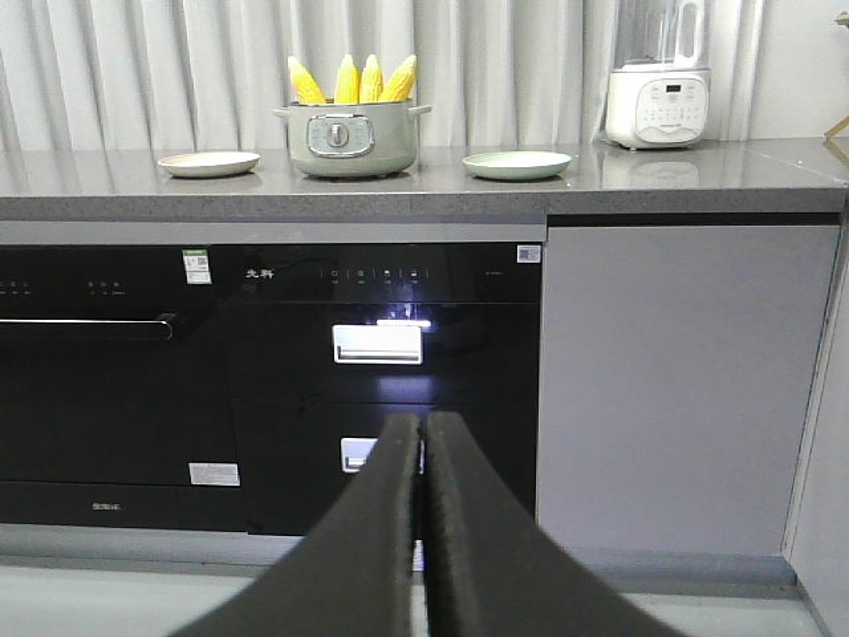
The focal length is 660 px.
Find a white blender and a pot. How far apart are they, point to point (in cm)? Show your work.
White blender: pixel (661, 73), depth ~ 138.1 cm
Pot: pixel (337, 140), depth ~ 123.4 cm
Offset in the image plane ~ 67.8 cm
Depth offset = 138.1 - 123.4 = 14.7 cm
Distance = sqrt(offset in the image plane**2 + depth offset**2) = sqrt(67.8**2 + 14.7**2) = 69.4 cm
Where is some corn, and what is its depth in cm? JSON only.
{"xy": [308, 92], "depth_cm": 142.6}
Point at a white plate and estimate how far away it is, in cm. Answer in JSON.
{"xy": [219, 162], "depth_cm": 134.9}
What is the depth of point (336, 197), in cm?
110.8
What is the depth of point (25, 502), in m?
1.399
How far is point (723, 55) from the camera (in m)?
1.521
